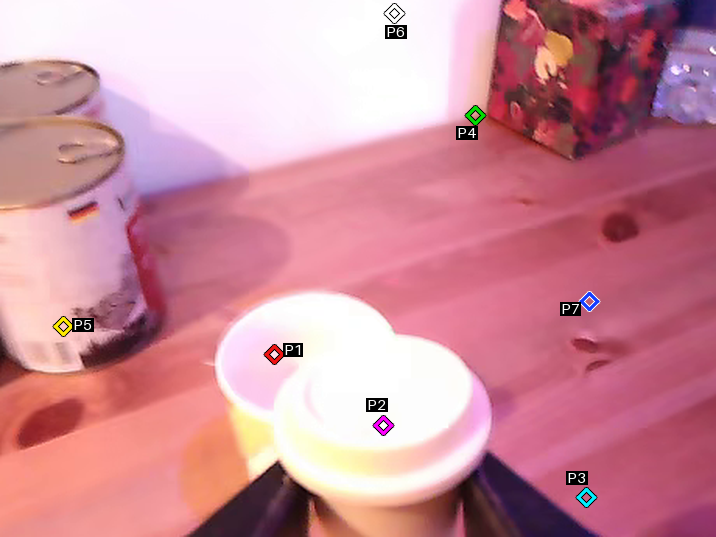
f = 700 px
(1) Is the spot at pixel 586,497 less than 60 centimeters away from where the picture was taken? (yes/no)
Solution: Yes.
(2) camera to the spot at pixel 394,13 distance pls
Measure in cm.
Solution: About 60.0 centimeters.
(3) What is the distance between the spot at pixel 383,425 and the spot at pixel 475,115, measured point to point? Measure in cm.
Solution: About 63.0 centimeters.
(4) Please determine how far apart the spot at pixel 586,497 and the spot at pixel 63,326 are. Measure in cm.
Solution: About 29.5 centimeters.
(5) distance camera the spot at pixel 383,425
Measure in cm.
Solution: About 10.3 centimeters.
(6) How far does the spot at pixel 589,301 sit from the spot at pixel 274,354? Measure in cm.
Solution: About 23.5 centimeters.
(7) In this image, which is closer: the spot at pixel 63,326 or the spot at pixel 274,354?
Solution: The spot at pixel 274,354.
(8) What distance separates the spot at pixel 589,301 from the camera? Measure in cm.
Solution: About 46.6 centimeters.
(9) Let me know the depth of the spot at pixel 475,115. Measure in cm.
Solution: About 70.0 centimeters.
